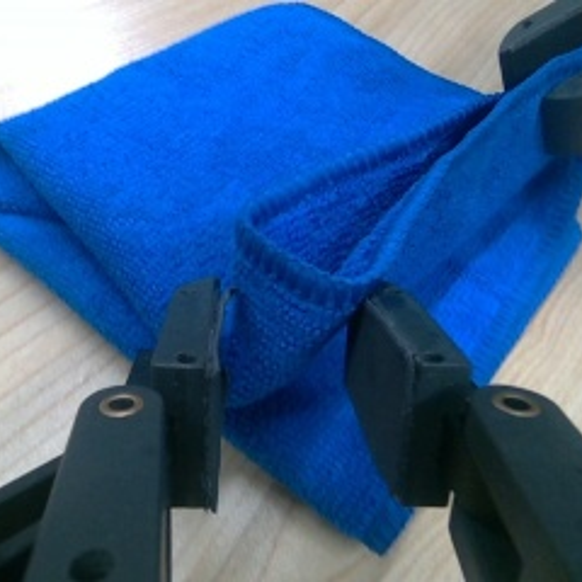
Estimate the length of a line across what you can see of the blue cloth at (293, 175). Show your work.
Real size ≈ 14.8 cm
Opposite edges: (122, 69), (528, 321)
Size in pixels = √((528 - 122)² + (321 - 69)²) = 478 px
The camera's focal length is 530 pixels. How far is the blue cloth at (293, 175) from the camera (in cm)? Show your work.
Depth = focal length × real size / size in pixels = 530 × 14.8 / 478 = 16.4 cm
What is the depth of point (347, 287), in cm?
8.6
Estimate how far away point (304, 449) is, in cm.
10.0
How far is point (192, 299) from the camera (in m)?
0.09
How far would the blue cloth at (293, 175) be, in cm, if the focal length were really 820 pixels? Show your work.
Depth = focal length × real size / size in pixels = 820 × 14.8 / 478 = 25.4 cm
